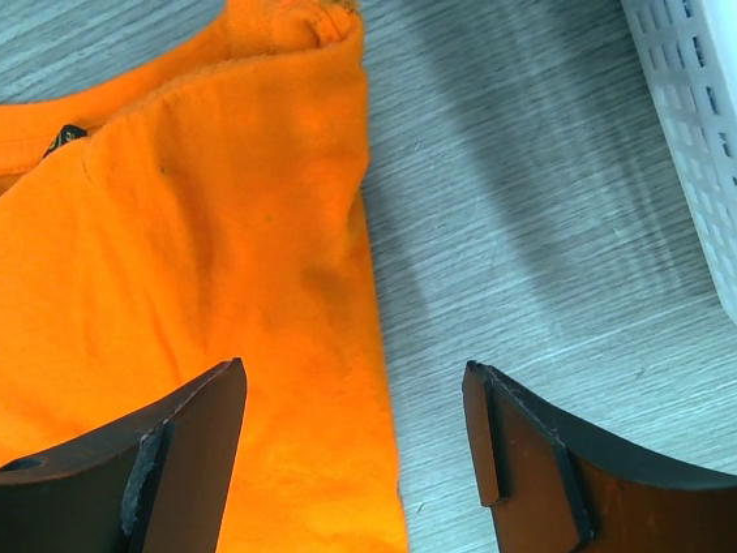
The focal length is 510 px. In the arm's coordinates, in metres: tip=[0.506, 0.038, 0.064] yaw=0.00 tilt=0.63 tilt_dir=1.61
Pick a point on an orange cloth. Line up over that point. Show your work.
Orange cloth: at (187, 238)
Where the gripper would land: (359, 344)
Gap right in the picture ≈ -0.055 m
Gap up in the picture ≈ 0.037 m
Picture right, in the arm's axes = (cos(yaw), sin(yaw)) = (cos(0.00), sin(0.00)) = (1.000, 0.000)
Picture up, in the arm's axes = (-sin(yaw), cos(yaw)) = (0.000, 1.000)
Move = gap right · picture right + gap up · picture up = -0.055 · (1.000, 0.000) + 0.037 · (0.000, 1.000) = (-0.055, 0.037) m
Target = tip + move = (0.506, 0.038) + (-0.055, 0.037) = (0.451, 0.075) m
Length of the move = √((-0.055)² + 0.037²) = 0.066 m
Lined up already (within 0.02 m)? 0.066 ≥ 0.02, so no
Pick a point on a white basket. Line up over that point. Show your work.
White basket: at (708, 52)
Where the gripper would land: (359, 344)
Gap right in the picture ≈ 0.056 m
Gap up in the picture ≈ 0.074 m
Picture right, in the arm's axes = (cos(yaw), sin(yaw)) = (cos(0.00), sin(0.00)) = (1.000, 0.000)
Picture up, in the arm's axes = (-sin(yaw), cos(yaw)) = (0.000, 1.000)
Move = gap right · picture right + gap up · picture up = 0.056 · (1.000, 0.000) + 0.074 · (0.000, 1.000) = (0.056, 0.074) m
Target = tip + move = (0.506, 0.038) + (0.056, 0.074) = (0.562, 0.112) m
Length of the move = √(0.056² + 0.074²) = 0.093 m
Lined up already (within 0.02 m)? 0.093 ≥ 0.02, so no
